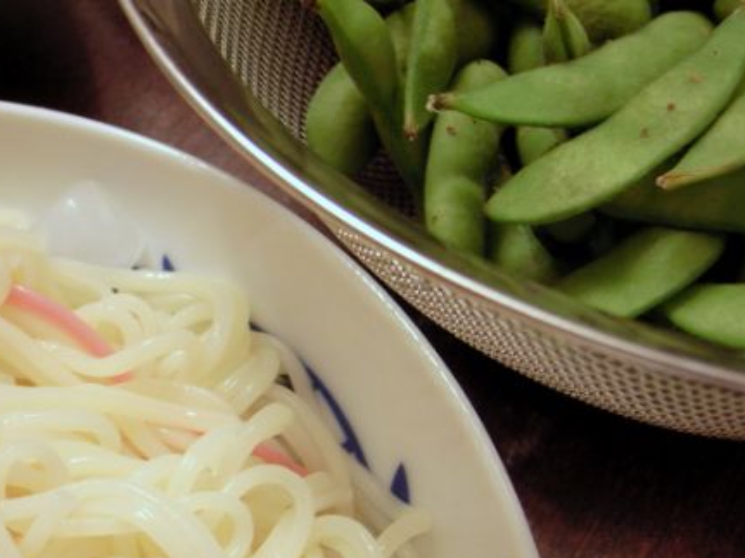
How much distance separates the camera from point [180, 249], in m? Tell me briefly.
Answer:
0.317 meters or so.
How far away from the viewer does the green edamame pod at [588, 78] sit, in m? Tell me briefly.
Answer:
Somewhere near 0.296 meters.
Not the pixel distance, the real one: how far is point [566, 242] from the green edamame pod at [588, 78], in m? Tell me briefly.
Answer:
Best guess: 0.031 meters.
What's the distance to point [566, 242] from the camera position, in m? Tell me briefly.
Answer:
About 0.306 meters from the camera.
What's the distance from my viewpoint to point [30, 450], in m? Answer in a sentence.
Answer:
I'd estimate 0.276 meters.
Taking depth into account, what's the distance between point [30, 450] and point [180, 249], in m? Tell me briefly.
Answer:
Somewhere around 0.062 meters.
